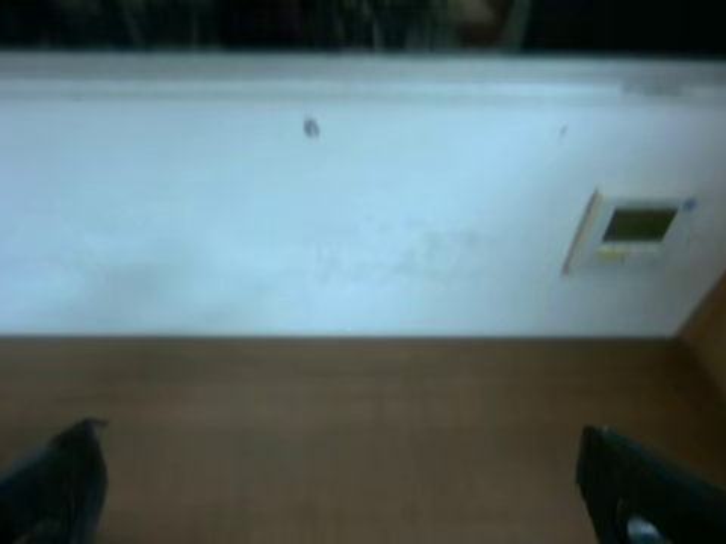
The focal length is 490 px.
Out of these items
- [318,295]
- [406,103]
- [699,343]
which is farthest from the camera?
[699,343]

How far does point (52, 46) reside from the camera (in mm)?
491

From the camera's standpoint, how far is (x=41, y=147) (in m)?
0.52

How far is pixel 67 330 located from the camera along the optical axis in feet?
2.32

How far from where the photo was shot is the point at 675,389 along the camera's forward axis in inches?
27.46

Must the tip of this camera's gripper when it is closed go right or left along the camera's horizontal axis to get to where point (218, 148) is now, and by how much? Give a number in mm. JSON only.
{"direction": "left", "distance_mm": 154}

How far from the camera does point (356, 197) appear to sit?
58.0 cm

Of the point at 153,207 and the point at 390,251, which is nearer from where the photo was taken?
the point at 153,207

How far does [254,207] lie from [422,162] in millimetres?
204

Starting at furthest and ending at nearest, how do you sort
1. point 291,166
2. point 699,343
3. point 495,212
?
point 699,343
point 495,212
point 291,166

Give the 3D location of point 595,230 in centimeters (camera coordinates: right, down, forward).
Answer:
(29.3, -5.3, 62.7)

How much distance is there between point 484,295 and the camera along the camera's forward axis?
0.70 metres

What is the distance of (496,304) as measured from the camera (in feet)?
2.35

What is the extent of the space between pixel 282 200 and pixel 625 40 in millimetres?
417

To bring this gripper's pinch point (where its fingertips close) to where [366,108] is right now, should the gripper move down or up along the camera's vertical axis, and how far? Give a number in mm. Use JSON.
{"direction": "up", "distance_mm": 204}

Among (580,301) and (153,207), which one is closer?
(153,207)

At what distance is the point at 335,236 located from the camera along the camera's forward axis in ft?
2.02

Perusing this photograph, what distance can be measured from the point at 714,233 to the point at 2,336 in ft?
3.27

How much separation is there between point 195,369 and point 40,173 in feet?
1.03

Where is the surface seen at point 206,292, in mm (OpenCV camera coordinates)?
(-217, 28, 672)

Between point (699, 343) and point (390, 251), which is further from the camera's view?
point (699, 343)

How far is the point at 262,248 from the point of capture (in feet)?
2.05

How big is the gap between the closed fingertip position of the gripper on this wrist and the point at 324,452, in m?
0.54

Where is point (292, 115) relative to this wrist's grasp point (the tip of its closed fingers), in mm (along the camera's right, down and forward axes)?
(-70, -197, 412)

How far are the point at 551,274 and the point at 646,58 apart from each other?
28.2cm

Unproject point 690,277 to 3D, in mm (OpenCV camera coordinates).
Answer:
(459, 7, 698)

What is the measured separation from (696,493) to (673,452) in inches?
26.78
